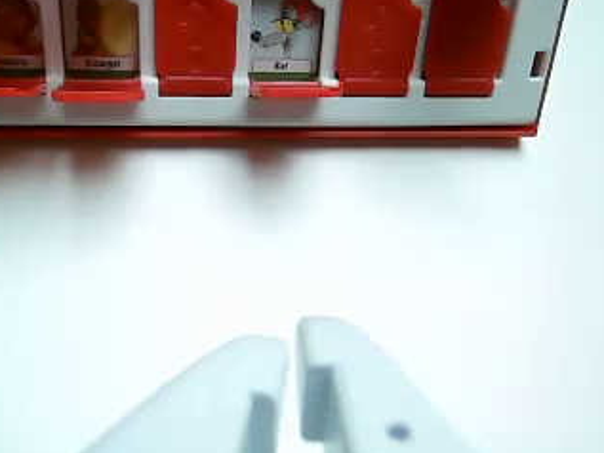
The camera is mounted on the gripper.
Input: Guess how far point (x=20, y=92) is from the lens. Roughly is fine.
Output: 21cm
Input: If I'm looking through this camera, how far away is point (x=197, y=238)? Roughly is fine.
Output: 23cm
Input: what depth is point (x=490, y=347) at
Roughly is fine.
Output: 23cm
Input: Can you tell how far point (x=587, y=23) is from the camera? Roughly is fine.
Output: 31cm
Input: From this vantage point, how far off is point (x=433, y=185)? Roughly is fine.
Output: 26cm
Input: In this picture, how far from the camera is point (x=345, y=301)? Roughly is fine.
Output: 23cm
